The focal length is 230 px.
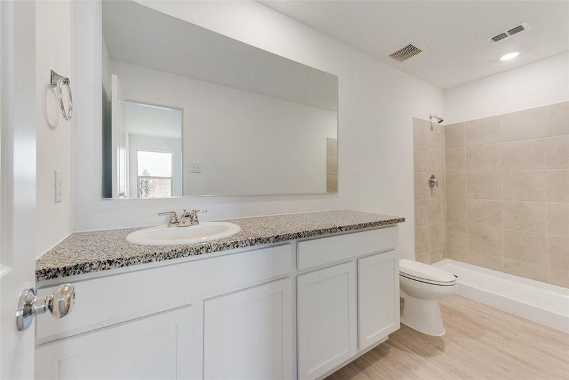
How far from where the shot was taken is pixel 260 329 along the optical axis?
1026mm

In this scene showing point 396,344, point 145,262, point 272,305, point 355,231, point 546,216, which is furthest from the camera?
point 546,216

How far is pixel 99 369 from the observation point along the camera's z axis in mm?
733

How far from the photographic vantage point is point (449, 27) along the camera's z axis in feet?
5.92

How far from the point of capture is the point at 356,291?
1382 mm

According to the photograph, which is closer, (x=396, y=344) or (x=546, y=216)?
(x=396, y=344)

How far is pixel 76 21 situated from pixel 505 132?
141 inches

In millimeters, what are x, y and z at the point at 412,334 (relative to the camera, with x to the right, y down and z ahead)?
(1001, 1125, 1828)

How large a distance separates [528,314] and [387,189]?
1.53 m

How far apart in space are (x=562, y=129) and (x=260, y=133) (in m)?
2.74

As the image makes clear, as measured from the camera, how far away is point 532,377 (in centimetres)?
141

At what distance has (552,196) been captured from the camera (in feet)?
7.15

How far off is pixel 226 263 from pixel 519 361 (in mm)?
2035

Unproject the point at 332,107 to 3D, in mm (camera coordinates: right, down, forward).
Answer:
(396, -670, 1913)

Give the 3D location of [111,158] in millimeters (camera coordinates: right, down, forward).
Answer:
(-881, -159, 1191)

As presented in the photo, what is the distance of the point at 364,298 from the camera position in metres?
1.42

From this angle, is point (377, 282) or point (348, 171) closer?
point (377, 282)

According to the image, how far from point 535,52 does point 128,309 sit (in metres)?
3.50

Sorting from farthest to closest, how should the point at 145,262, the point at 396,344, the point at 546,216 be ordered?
the point at 546,216
the point at 396,344
the point at 145,262

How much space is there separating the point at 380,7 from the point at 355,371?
7.90ft

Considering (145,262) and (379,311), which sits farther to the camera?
(379,311)

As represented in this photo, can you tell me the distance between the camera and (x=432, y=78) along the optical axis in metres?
2.62

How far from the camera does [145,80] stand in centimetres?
126
